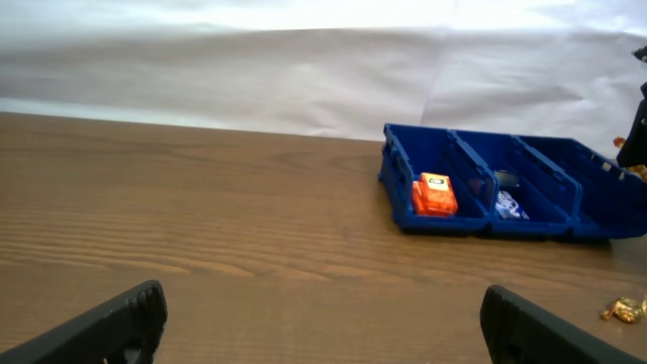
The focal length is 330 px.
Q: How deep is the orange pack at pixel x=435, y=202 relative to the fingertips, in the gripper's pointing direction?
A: 10.7 in
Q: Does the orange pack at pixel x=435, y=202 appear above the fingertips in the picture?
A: yes
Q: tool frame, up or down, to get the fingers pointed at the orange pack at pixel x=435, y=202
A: down
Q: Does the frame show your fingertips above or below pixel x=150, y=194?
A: below
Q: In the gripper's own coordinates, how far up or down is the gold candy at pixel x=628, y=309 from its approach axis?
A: down 6.8 in
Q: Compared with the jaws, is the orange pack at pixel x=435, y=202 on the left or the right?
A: right
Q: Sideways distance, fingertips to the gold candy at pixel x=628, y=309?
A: right 11.3 in
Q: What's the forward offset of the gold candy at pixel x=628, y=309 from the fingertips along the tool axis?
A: 6.7 in
